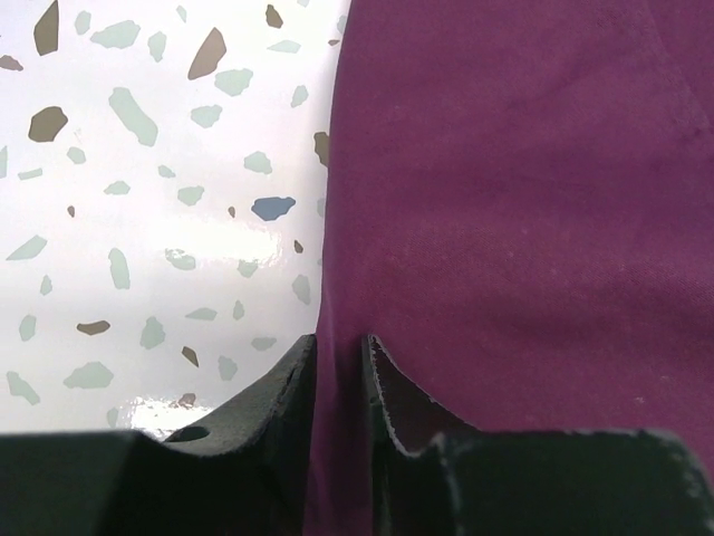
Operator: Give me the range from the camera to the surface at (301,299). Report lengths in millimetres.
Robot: 199 mm, roughly.
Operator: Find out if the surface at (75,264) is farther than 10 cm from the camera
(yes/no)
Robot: yes
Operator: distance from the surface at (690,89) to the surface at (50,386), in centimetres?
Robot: Looks like 32.6 cm.
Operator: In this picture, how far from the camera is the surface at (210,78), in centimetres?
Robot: 20.3 cm from the camera.
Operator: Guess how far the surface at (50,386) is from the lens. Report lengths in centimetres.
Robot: About 19.1 cm.
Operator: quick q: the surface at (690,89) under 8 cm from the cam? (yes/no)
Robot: no
